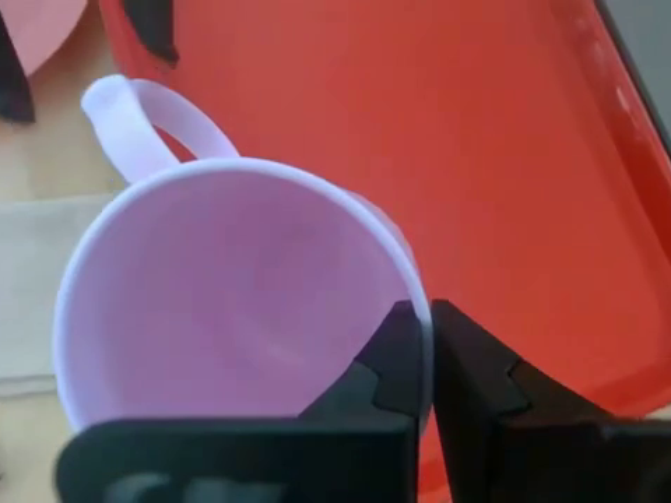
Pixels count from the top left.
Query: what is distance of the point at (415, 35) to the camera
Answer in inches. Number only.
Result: 13.7
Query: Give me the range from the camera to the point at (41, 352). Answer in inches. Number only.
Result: 11.3
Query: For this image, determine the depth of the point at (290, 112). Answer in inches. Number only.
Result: 13.1
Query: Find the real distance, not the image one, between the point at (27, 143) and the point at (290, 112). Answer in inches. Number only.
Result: 7.0
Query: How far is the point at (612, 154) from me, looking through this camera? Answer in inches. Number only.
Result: 13.3
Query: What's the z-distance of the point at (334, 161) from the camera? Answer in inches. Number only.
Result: 12.9
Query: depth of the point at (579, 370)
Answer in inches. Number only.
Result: 11.7
